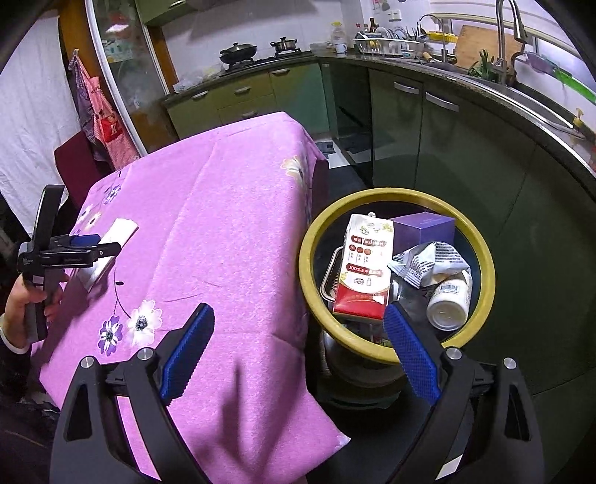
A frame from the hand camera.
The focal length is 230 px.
- What's the length of the vector from the crumpled silver wrapper at (428, 263) to the purple box at (425, 231)? Give it in mm. Number only.
= 48
- What's the length of the vector from the surface at (342, 144) to the yellow-rimmed bin at (309, 231)? Give it in mm. Number only.
= 1554
- What's the length of the vector from the white bottle at (449, 302) to the surface at (380, 361)? Give it in mm. Number only.
= 88
- What's the length of the vector from the surface at (308, 222) to the surface at (229, 419)? Give it in mm. Number only.
= 254
- What's the length of the vector from the surface at (326, 270) to the surface at (355, 296)? Give it in mm. Number only.
= 66
